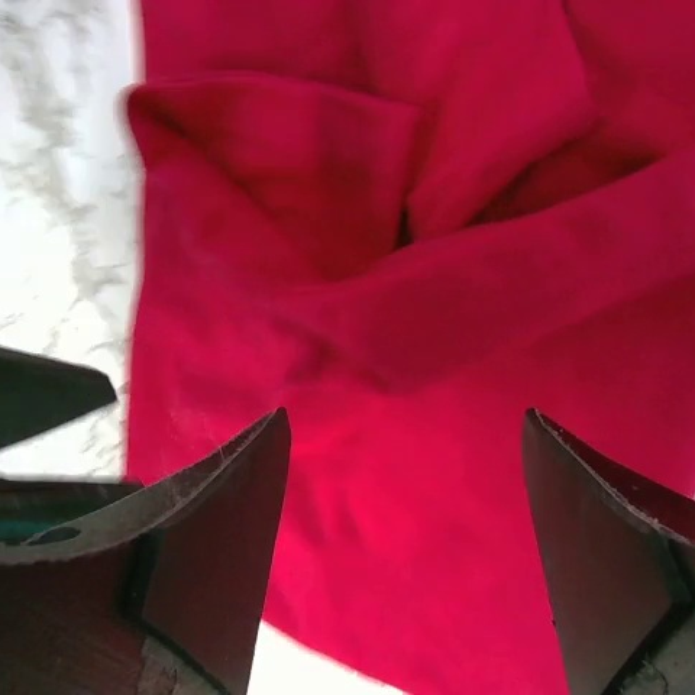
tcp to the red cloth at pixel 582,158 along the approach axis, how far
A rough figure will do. About 6 cm.
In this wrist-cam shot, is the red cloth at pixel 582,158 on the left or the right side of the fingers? Right.
